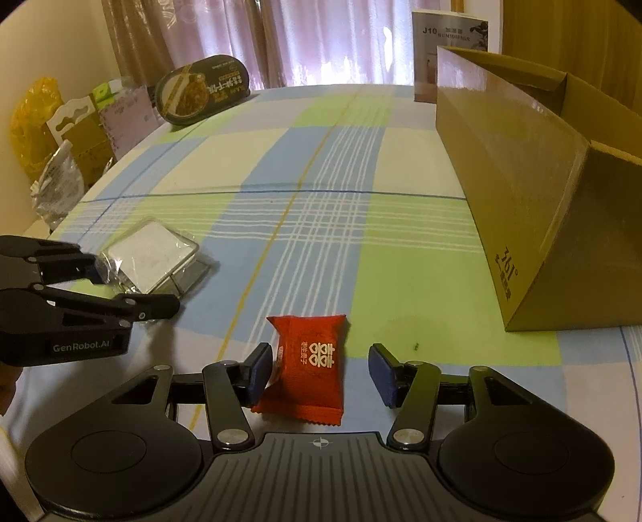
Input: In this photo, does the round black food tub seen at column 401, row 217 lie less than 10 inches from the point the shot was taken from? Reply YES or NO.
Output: I can't spot any round black food tub.
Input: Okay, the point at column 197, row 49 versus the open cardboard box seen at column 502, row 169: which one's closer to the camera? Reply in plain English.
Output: For the point at column 197, row 49 versus the open cardboard box seen at column 502, row 169, closer to the camera is the open cardboard box seen at column 502, row 169.
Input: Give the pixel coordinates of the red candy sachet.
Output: column 309, row 370
